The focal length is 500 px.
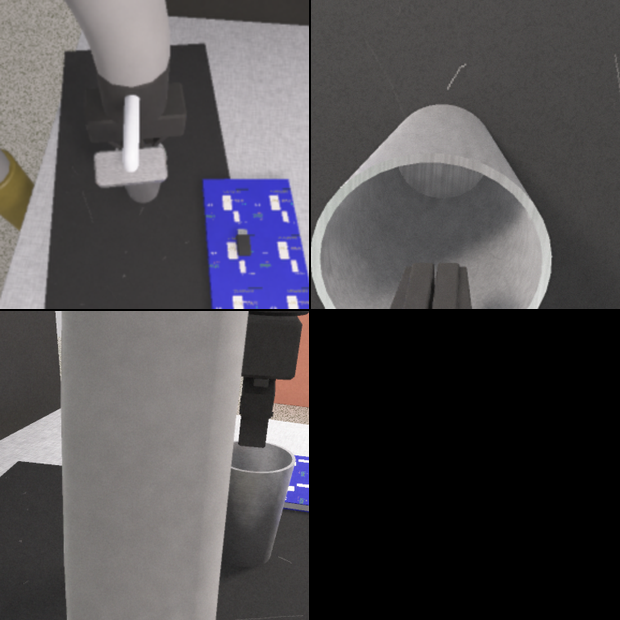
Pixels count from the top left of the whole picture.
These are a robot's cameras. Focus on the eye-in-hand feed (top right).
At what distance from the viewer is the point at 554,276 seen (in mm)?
292

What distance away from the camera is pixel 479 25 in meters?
0.244

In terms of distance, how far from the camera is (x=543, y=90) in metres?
0.255

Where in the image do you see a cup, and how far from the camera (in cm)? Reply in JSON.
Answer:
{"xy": [432, 225], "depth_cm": 24.5}

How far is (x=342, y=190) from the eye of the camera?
0.498 ft

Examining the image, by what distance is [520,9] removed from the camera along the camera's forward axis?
241 millimetres

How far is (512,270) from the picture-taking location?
188mm
